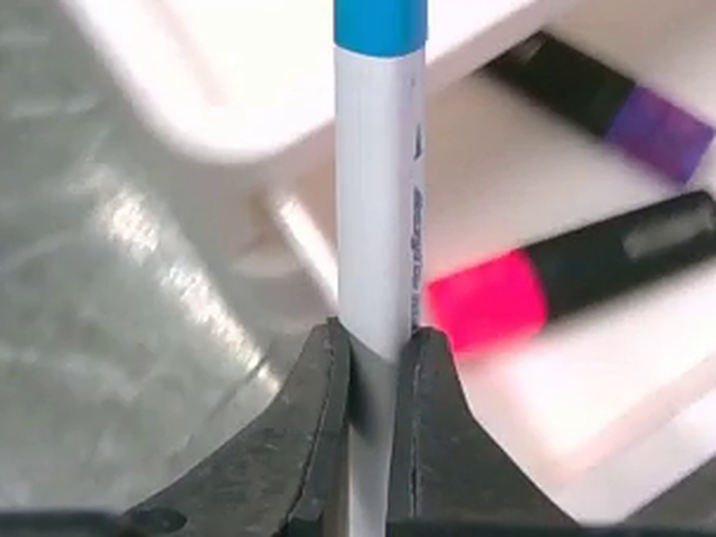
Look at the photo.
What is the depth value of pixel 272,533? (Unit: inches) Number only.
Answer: 2.8
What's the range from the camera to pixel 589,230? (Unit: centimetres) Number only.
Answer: 29.9
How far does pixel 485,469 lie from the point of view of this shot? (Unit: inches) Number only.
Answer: 3.5
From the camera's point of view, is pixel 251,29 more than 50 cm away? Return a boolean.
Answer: False
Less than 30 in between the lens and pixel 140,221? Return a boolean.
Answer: True
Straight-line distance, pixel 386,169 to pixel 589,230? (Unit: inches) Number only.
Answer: 7.6
